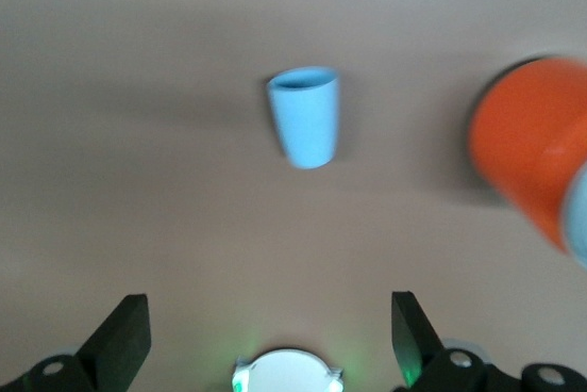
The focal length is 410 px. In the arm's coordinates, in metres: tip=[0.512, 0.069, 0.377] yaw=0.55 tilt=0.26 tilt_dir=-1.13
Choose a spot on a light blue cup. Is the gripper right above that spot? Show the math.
Light blue cup: at (303, 94)
Spot straight below the gripper: (293, 97)
Offset right in the picture ≈ 0.012 m
Offset up in the picture ≈ 0.003 m
Picture right, in the arm's axes = (cos(yaw), sin(yaw)) = (cos(0.55), sin(0.55)) = (0.853, 0.523)
Picture up, in the arm's axes = (-sin(yaw), cos(yaw)) = (-0.523, 0.853)
Move = offset right × picture right + offset up × picture up = 0.012 × (0.853, 0.523) + 0.003 × (-0.523, 0.853) = (0.009, 0.009) m
New position = tip + move = (0.512, 0.069) + (0.009, 0.009) = (0.521, 0.078) m
Distance to move = √(0.009² + 0.009²) = 0.013 m
Lined up (within 0.02 m)? 0.013 < 0.02, so yes
